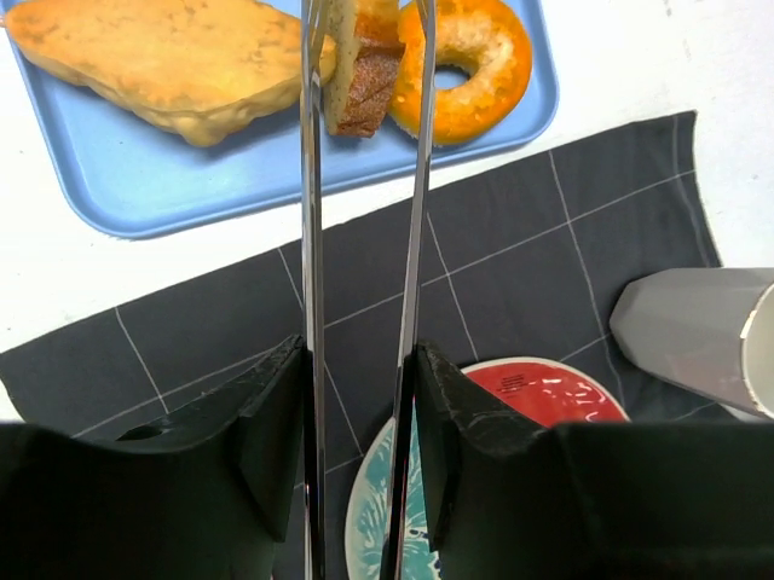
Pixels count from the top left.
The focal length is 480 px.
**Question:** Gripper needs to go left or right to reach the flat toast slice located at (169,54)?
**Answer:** Left

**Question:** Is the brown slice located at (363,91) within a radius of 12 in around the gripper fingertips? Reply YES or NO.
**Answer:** YES

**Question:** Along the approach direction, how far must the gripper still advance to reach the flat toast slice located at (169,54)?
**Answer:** About 149 mm

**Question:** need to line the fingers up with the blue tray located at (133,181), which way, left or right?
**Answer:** Left

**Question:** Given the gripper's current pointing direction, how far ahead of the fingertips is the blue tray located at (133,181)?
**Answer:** About 139 mm

